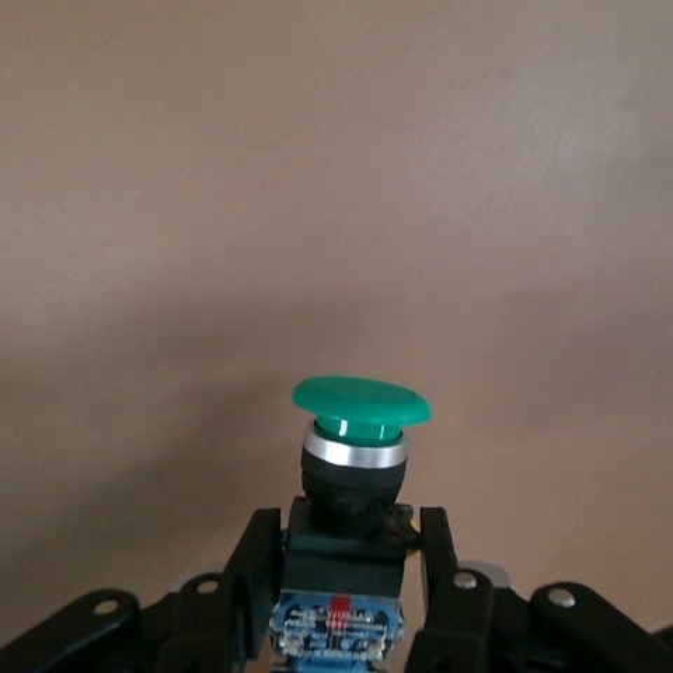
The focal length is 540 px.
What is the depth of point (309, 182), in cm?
28.8
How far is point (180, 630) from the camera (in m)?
0.099
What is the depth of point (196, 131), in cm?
28.1
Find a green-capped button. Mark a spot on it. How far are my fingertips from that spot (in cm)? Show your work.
Where the fingertips would meet: at (348, 536), depth ≈ 16.4 cm
Green-capped button: at (363, 412), depth ≈ 14.6 cm
Ahead = object depth - fingertip depth = 14.6 - 16.4 = -1.8 cm
Right of the fingertips ≈ 0.5 cm
Down from the fingertips ≈ -4.0 cm
Total distance = √(ahead² + right² + down²) = √((-1.8)² + 0.5² + (-4.0)²) = 4.4 cm
